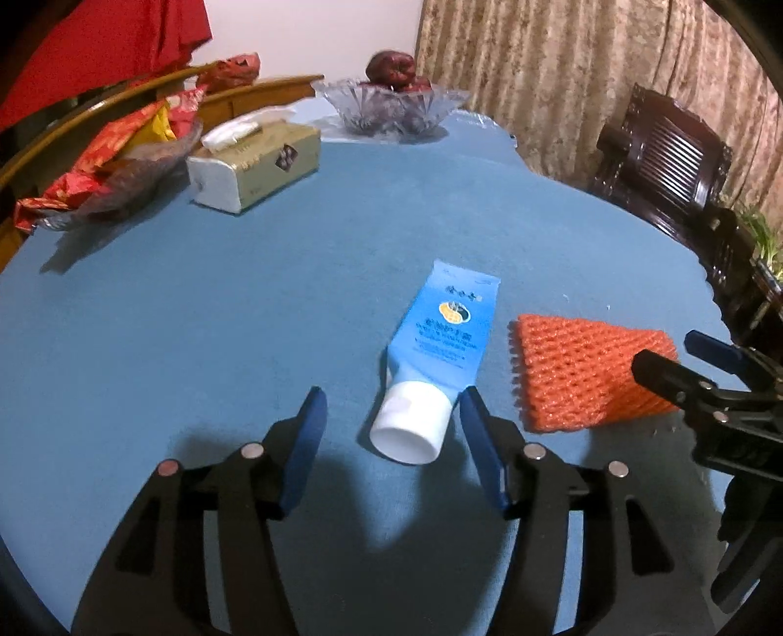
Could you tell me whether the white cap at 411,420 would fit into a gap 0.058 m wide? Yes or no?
Yes
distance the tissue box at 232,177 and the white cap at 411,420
About 0.234 m
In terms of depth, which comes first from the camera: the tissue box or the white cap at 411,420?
The white cap
